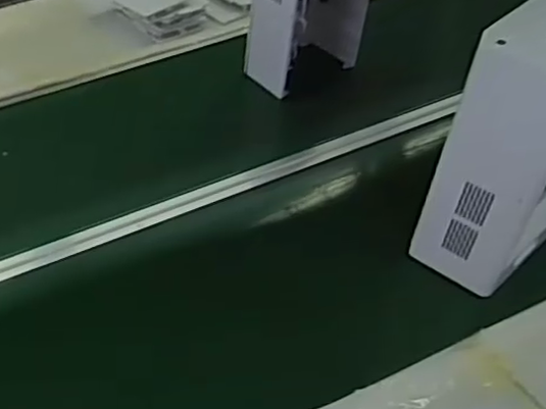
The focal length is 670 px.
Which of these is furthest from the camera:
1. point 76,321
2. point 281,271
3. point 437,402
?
point 281,271

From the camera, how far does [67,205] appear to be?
1.48 m

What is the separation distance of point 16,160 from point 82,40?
326 mm

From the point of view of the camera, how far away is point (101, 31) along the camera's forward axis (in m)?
1.45

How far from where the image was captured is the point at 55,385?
89.0cm

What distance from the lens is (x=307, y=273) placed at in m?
1.11

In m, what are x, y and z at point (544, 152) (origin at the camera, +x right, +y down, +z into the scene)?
(0.314, -0.057, 0.881)

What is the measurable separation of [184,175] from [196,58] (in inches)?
10.43

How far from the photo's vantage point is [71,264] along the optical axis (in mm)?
1011

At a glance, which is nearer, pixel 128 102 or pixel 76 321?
pixel 76 321

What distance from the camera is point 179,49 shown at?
1500 mm

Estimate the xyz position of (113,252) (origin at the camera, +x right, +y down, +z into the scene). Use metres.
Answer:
(-0.252, 0.075, 1.034)

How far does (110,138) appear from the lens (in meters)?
1.52

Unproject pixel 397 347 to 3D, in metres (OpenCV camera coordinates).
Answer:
(0.190, 0.226, 1.084)

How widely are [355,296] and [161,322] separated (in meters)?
0.31

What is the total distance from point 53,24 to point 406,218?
0.88 m

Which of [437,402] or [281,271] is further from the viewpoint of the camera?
[281,271]

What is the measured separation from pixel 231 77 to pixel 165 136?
188 mm

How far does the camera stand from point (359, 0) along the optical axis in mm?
1365

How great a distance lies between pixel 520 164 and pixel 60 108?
1.04m

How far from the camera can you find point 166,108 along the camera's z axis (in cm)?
150.5

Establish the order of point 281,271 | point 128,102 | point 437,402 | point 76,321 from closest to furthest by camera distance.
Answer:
1. point 437,402
2. point 76,321
3. point 281,271
4. point 128,102
